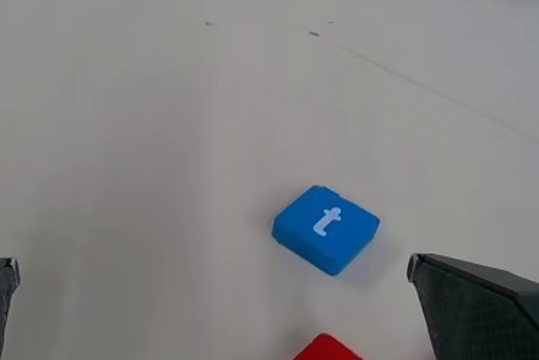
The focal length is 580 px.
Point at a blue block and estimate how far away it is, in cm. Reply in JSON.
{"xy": [324, 228], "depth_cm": 21.3}
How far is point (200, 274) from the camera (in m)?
0.21
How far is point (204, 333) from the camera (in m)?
0.20
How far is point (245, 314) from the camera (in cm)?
20.1
